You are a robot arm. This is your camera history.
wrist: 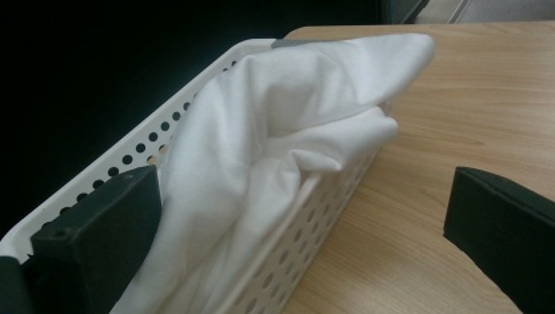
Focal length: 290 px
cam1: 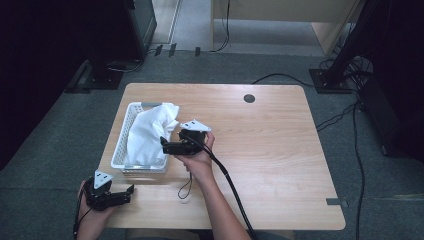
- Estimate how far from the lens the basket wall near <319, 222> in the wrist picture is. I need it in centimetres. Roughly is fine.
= 18
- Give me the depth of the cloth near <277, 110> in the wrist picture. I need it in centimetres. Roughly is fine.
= 14
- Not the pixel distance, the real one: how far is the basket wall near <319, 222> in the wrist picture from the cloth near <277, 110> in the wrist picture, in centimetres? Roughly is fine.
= 8
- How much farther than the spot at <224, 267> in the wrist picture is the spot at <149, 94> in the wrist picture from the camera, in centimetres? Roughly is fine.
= 33
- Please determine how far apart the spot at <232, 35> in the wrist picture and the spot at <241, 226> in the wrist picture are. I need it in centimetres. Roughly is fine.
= 48
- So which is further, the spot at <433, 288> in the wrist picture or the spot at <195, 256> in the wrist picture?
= spot at <433, 288> in the wrist picture
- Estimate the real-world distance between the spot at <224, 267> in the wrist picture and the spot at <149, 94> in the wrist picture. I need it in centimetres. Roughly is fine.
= 40
